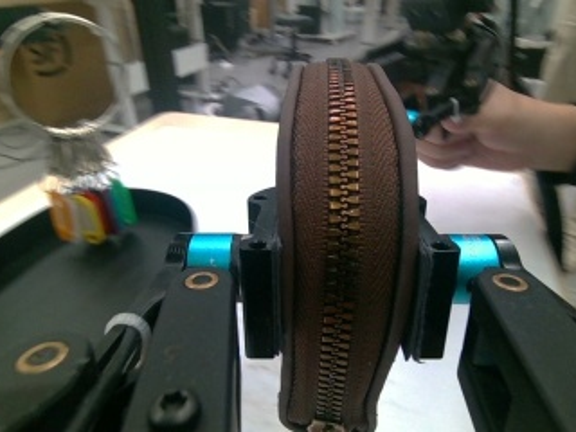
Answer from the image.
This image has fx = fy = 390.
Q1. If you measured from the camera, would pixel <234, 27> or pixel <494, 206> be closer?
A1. pixel <494, 206>

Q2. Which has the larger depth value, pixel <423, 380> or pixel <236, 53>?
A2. pixel <236, 53>

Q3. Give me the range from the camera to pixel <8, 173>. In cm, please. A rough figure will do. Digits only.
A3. 185

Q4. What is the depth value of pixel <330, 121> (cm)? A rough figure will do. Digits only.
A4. 8

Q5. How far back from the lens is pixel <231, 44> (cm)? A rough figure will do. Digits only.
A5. 362

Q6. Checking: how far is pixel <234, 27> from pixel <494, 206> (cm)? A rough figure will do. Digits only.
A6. 367

